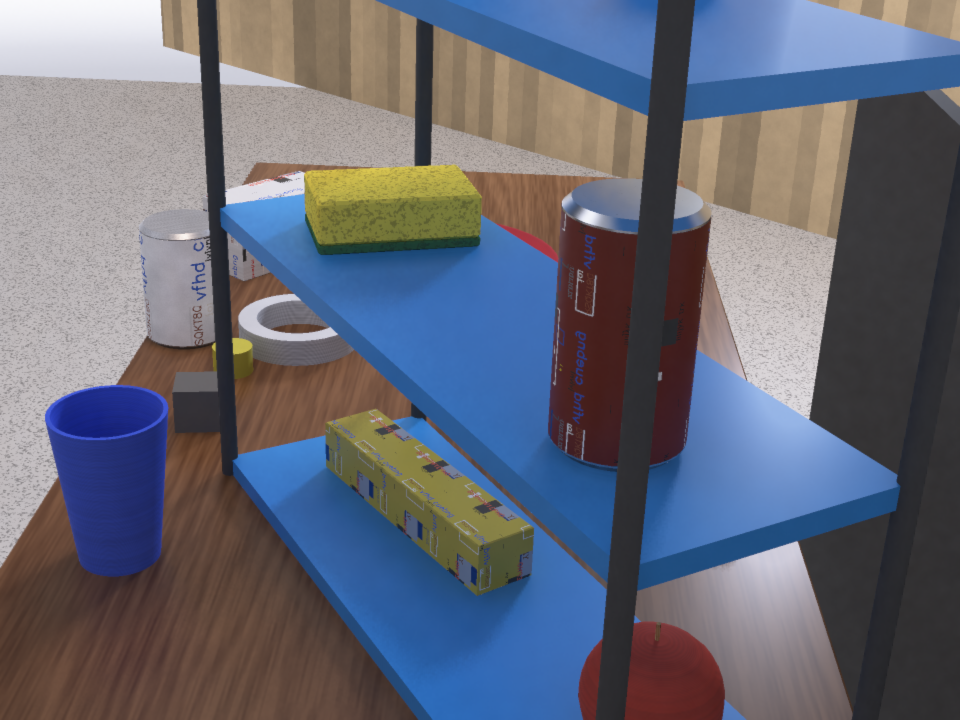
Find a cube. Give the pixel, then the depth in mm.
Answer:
(196, 402), 1079 mm

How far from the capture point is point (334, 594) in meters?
0.877

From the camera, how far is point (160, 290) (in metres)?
1.204

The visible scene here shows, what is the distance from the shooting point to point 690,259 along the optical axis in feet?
1.930

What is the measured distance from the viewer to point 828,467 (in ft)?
2.095

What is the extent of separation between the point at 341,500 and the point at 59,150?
159.64 inches

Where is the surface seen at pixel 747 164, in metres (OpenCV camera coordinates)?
(0.839, -0.613, 4.289)

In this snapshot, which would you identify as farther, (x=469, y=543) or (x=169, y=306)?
(x=169, y=306)

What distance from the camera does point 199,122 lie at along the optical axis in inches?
200.34

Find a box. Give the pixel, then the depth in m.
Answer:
[430,501], 0.908 m

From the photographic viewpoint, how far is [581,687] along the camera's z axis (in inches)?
28.79

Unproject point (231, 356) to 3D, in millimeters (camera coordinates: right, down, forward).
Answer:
(-180, -3, 992)

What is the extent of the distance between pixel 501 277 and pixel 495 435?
0.673 feet

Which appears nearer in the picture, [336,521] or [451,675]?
[451,675]

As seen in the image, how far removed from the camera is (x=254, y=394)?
1154 millimetres

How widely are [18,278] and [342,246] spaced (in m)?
3.020

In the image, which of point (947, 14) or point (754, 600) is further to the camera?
point (947, 14)

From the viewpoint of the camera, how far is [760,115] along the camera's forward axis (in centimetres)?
420.5

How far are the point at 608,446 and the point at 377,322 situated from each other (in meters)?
0.203
